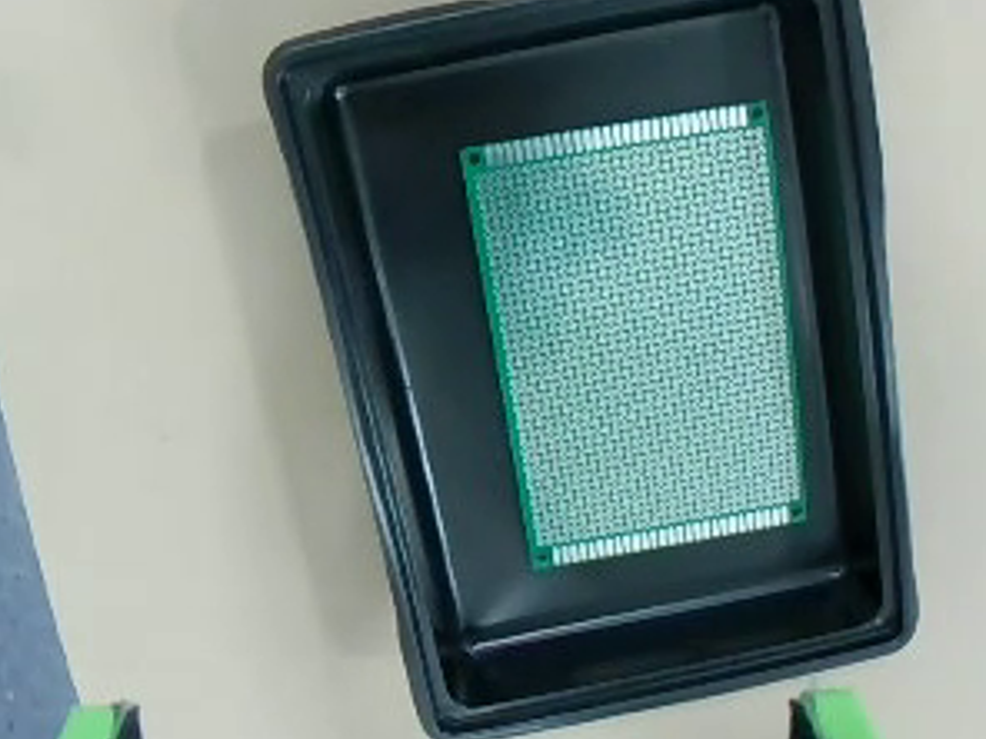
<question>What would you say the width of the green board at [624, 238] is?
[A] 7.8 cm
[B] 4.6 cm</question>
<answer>A</answer>
